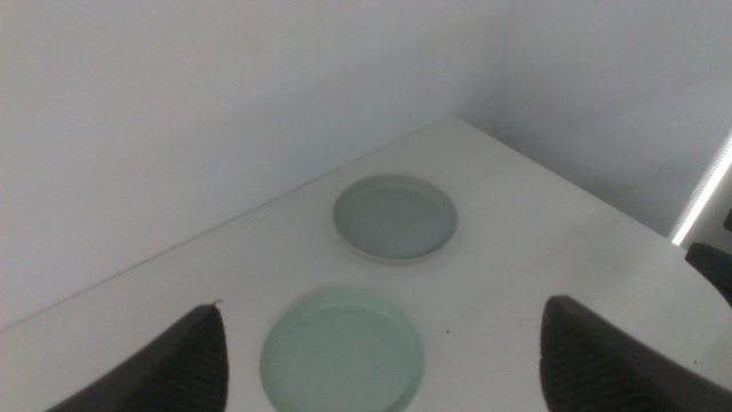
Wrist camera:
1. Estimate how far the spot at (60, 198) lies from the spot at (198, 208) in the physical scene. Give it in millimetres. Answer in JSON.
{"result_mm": 179}
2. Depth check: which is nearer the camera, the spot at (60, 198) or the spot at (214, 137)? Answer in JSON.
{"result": "spot at (60, 198)"}
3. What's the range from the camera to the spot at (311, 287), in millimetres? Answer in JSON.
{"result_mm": 682}
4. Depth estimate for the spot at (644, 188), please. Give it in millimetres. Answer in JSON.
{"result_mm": 889}
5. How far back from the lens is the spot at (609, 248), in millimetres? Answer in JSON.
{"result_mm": 728}
